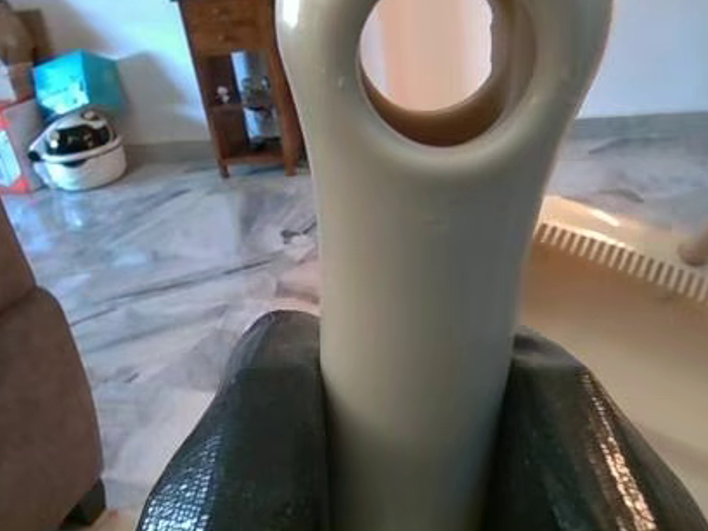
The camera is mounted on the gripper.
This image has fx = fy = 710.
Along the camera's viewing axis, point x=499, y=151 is 0.063 metres out.
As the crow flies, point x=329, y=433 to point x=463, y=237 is 0.027 metres.
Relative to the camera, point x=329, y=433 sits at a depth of 0.075 metres.
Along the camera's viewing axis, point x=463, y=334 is 0.067 metres out.
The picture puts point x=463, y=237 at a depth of 0.064 metres.
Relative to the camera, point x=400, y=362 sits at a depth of 0.069 metres.
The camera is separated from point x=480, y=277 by 0.066 metres.
